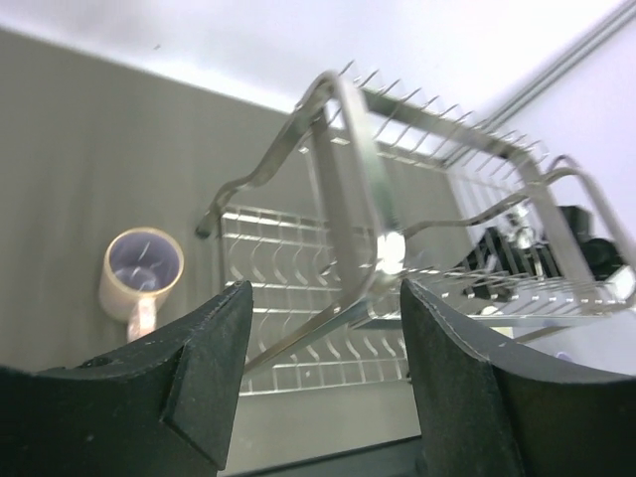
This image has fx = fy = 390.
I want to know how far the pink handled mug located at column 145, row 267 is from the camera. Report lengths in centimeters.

54.5 cm.

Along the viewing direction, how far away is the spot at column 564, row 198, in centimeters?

90.9 cm.

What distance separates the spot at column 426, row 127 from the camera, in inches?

18.3 in.

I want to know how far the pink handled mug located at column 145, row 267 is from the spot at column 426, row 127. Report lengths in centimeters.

42.1 cm.

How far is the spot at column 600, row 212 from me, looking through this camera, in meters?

0.472 m.

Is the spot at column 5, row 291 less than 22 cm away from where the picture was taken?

No.

